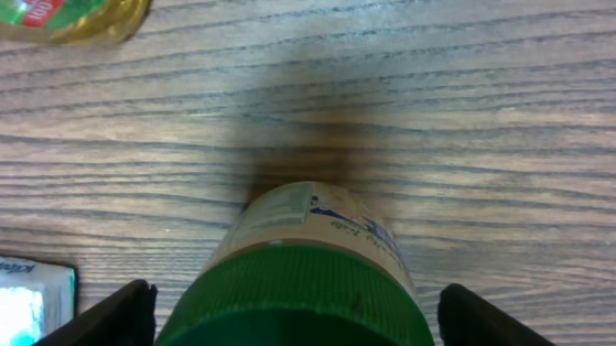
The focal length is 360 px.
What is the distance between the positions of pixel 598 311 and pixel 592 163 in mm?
63

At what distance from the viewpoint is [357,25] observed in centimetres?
12.8

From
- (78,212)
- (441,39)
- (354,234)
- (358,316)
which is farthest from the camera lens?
(78,212)

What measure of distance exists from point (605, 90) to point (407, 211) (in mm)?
83

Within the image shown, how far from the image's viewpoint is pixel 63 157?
146 mm

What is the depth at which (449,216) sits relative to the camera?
142 millimetres

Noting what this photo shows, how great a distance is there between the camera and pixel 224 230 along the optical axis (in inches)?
5.85

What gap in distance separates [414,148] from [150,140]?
0.104 m

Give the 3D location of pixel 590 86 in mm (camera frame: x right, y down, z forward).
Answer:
(102, -31, 128)

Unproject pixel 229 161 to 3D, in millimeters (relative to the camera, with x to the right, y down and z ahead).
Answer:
(-31, -5, 142)

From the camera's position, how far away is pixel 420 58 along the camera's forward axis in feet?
0.425

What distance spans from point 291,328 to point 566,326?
14.5 centimetres

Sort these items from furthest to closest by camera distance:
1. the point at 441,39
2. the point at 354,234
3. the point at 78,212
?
the point at 78,212, the point at 441,39, the point at 354,234

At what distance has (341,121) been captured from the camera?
0.136 meters

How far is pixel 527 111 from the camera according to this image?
131 mm

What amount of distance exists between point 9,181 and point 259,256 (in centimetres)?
13.7

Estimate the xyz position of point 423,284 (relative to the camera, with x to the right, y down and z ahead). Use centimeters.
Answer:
(4.8, 4.7, 14.9)

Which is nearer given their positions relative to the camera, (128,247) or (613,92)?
(613,92)

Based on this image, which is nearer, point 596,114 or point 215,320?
point 215,320

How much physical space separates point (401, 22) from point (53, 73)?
135mm

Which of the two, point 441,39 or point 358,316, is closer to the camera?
point 358,316

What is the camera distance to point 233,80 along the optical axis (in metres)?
0.135

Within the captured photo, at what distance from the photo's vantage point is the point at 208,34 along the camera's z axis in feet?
0.433
